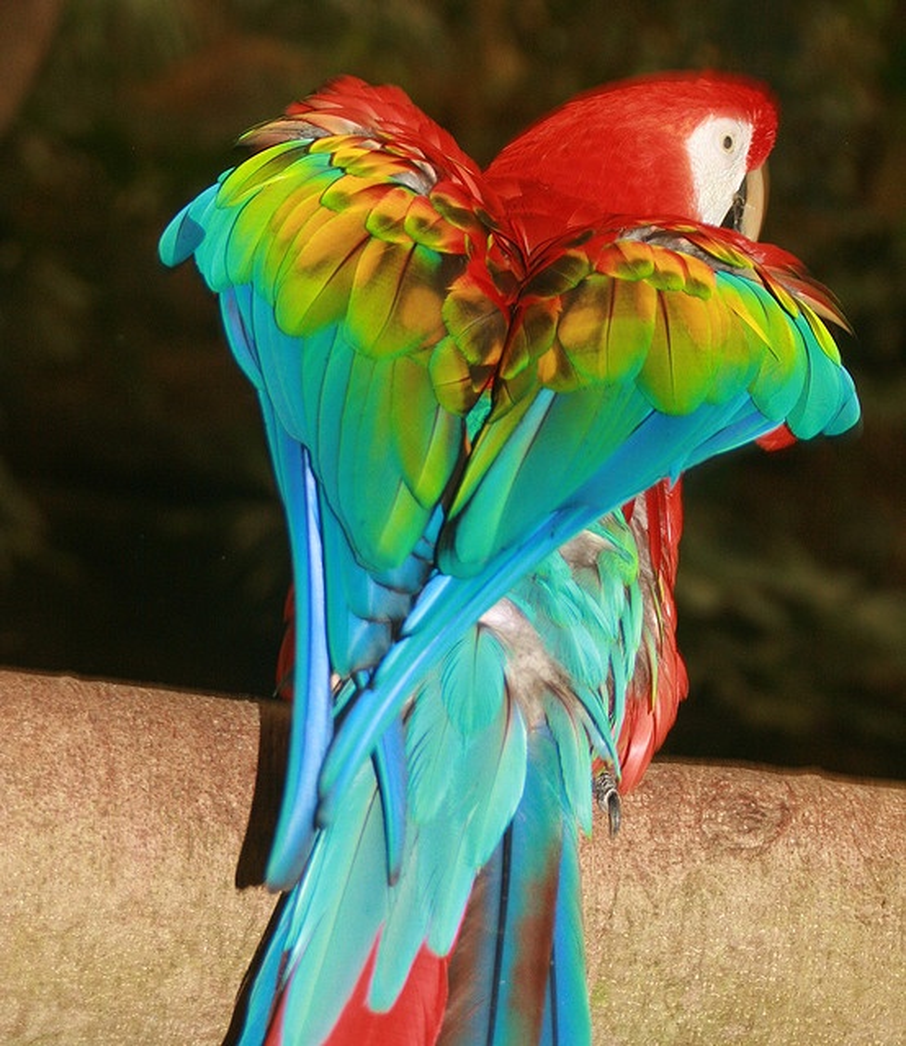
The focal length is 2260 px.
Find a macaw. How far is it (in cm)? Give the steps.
Pixel: (488, 512)
Edge pixels: (403, 1041), (553, 113)
Size in pixels = sqrt((553 - 403)^2 + (1041 - 113)^2) = 940 px
True size ≈ 36.0 cm
Distance = focal length * true size / size in pixels = 2260 * 36.0 / 940 = 86.6 cm
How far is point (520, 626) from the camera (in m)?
0.91
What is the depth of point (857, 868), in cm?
103.2
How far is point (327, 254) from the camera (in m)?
0.88
